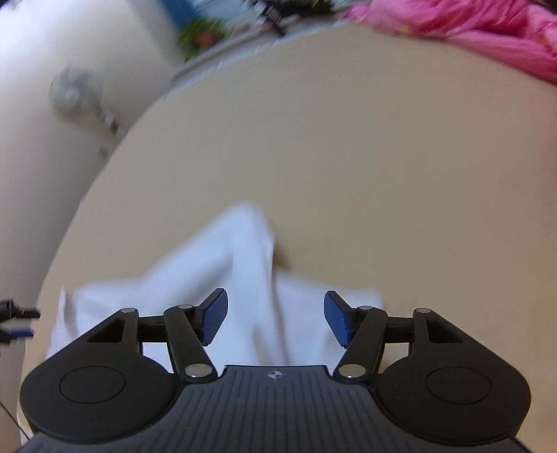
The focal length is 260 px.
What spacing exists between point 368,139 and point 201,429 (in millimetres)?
375

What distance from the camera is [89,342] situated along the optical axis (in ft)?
0.205

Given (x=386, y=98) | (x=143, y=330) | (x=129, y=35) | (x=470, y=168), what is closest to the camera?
(x=143, y=330)

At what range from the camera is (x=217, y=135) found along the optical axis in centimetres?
54.6

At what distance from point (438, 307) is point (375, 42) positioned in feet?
2.636

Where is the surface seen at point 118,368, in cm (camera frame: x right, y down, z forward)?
(-4.0, 3.5, 5.1)

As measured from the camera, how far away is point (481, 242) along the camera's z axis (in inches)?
7.57

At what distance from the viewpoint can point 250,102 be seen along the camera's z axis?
594 millimetres

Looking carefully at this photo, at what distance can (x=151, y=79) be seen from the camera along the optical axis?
1553 mm

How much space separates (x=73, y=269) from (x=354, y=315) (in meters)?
0.681

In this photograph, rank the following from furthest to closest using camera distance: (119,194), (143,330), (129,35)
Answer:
(129,35) > (119,194) > (143,330)

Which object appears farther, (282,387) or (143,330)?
(143,330)

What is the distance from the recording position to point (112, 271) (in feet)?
1.331

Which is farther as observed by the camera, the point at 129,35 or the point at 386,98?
the point at 129,35

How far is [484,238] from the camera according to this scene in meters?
0.193

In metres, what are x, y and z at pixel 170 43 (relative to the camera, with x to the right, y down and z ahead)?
(-0.838, -1.508, 1.528)

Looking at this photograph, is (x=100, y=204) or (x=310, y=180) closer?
(x=310, y=180)

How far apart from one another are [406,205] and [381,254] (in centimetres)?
6.7

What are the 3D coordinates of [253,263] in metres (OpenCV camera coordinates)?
(-0.021, 0.029, 0.247)

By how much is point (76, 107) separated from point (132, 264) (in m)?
1.775

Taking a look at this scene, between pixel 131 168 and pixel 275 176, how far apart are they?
0.569 metres

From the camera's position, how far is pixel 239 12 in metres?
1.640

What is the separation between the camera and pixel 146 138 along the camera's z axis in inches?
32.78
